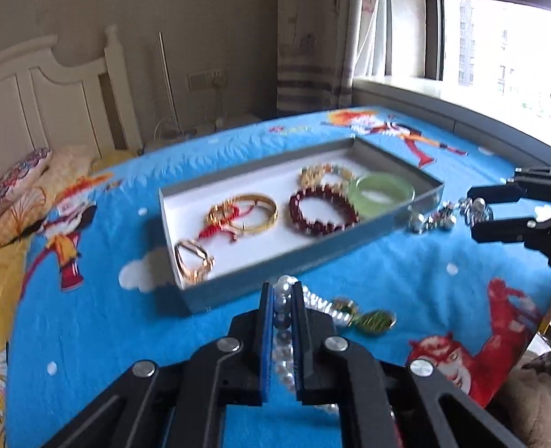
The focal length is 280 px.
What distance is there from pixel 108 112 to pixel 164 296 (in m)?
1.10

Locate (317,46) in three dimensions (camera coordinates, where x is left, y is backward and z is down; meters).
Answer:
(-0.148, -0.849, -0.648)

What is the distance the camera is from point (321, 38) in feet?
2.70

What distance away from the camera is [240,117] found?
1.20m

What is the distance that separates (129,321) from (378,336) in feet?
0.65

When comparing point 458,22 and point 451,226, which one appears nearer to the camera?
point 451,226

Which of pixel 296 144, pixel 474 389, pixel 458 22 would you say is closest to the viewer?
pixel 474 389

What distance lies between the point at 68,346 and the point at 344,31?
912mm

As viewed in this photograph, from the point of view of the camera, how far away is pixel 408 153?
411mm

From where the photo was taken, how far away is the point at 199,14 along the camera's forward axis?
2.937 feet

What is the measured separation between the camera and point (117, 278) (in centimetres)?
23.9

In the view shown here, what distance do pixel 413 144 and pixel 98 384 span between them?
1.803 ft

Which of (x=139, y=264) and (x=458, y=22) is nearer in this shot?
(x=139, y=264)

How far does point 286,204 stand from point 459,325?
216 millimetres

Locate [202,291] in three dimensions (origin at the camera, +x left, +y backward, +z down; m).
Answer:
(0.053, -0.191, 0.049)

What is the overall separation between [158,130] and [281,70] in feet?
1.90

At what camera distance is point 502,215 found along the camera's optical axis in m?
0.26

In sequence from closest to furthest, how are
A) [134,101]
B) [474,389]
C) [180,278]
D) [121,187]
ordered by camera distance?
[474,389] < [180,278] < [121,187] < [134,101]

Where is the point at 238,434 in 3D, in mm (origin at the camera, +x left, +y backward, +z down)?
(23, -128, 126)

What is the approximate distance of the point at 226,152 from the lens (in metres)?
0.46

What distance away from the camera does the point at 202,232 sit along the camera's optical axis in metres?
0.27

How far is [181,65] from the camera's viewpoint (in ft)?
3.28

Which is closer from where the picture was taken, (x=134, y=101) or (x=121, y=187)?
(x=121, y=187)
